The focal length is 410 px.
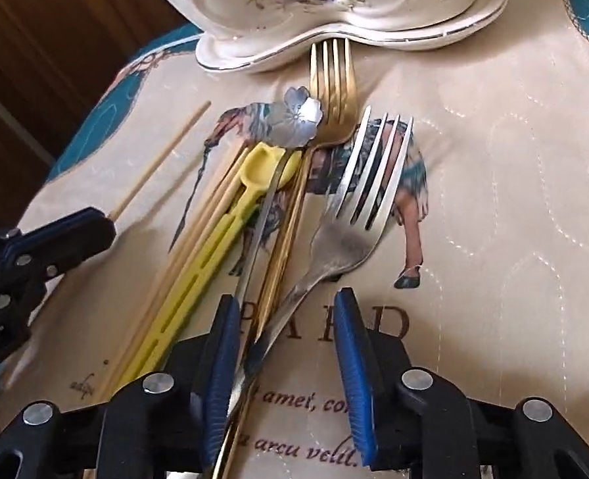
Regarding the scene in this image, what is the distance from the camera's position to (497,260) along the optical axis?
0.12 meters

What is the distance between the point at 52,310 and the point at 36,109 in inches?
20.56

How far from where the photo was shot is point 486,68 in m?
0.16

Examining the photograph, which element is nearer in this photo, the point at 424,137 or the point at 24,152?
the point at 424,137

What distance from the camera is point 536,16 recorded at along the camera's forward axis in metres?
0.16

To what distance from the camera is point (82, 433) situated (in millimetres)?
68

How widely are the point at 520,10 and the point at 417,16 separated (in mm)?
73

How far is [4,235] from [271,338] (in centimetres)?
14.7

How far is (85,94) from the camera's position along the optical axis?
0.54 metres

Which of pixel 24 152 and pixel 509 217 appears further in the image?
pixel 24 152

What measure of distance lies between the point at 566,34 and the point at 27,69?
65.9cm

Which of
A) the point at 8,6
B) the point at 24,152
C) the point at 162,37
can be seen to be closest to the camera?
the point at 162,37

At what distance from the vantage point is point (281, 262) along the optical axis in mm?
151

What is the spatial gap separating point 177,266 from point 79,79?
509mm

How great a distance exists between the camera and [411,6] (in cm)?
15.1

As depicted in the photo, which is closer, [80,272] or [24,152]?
[80,272]

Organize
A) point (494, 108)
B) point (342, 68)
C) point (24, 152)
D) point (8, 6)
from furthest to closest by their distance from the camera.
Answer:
1. point (24, 152)
2. point (8, 6)
3. point (342, 68)
4. point (494, 108)

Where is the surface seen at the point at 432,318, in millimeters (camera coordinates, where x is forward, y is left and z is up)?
(117, -42, -25)

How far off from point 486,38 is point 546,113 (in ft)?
0.20

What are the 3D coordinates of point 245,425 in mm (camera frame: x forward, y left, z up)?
(122, 16, -61)

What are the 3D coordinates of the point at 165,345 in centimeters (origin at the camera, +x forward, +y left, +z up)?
(14.3, 4.8, -4.0)

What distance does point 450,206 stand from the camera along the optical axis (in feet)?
0.44

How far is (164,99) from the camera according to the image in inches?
10.09
